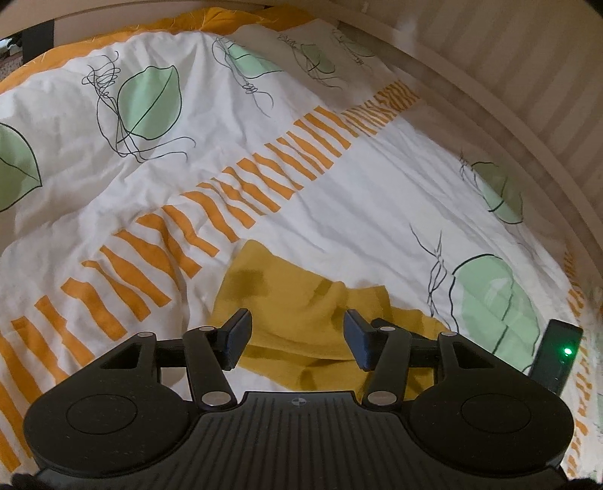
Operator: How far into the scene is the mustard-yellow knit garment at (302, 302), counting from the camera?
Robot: About 257mm
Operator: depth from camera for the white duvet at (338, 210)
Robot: About 365mm
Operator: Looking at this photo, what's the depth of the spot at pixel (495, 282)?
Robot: About 390mm
